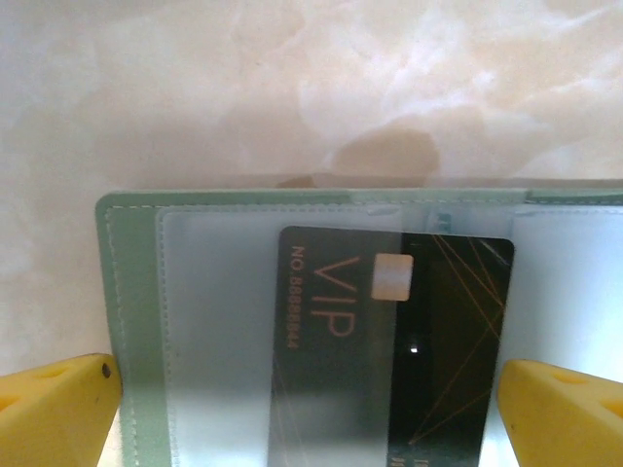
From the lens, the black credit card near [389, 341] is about 93 mm away.
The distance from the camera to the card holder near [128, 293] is 97 mm.
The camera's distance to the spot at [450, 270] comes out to 89 mm.
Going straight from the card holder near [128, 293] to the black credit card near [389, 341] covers 66 mm.
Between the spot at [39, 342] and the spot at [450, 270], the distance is 106 mm.
